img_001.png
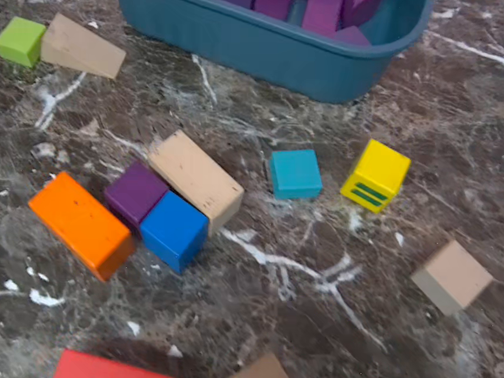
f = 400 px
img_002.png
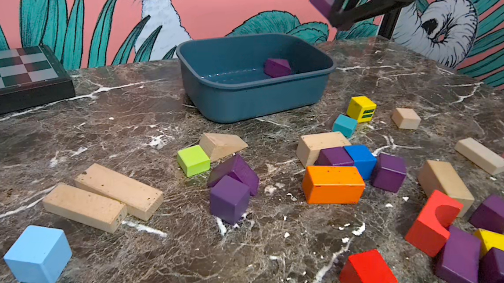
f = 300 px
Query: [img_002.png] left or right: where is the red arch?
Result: right
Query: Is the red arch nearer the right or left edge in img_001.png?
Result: left
